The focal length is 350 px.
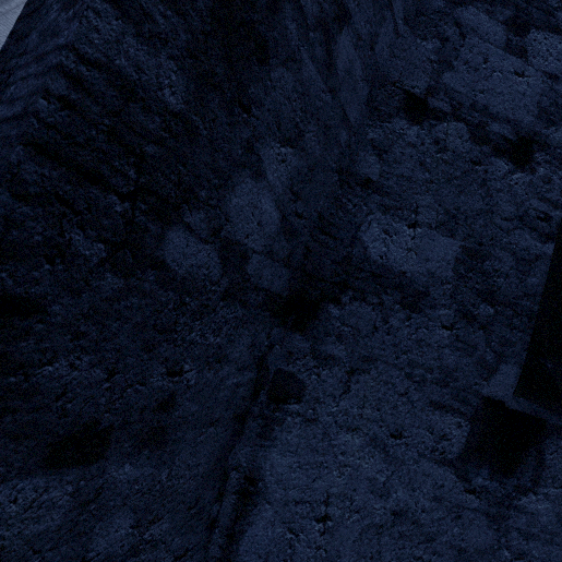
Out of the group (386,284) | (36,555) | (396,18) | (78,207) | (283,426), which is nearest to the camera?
(78,207)

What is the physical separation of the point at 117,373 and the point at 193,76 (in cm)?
99

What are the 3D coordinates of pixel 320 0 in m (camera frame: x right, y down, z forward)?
(0.18, -1.24, 1.64)

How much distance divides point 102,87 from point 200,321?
803 mm

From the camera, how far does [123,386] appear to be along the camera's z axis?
3.82 ft

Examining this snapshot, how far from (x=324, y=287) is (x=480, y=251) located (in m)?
1.04

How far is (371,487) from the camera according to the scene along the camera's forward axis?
74.7 inches

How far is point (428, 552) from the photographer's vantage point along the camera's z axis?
6.18 feet

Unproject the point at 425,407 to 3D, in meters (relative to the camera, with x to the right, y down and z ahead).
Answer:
(0.86, 0.76, 1.99)

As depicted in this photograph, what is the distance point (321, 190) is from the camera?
1.96 metres

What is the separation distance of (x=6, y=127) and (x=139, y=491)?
4.10ft

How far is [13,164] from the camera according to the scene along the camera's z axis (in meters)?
0.84

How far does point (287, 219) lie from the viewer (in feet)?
5.81

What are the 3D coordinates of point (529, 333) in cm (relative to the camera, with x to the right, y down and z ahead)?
(159, 34, 213)

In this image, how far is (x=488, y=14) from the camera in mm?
2391

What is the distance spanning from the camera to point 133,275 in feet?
3.70

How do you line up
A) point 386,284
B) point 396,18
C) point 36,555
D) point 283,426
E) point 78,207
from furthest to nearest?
point 396,18 → point 386,284 → point 283,426 → point 36,555 → point 78,207

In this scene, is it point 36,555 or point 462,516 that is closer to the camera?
point 36,555

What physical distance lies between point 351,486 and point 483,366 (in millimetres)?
1081

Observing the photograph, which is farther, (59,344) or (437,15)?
(437,15)

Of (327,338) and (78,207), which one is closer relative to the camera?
(78,207)

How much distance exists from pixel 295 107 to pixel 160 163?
0.79 meters

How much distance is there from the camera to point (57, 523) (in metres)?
1.07
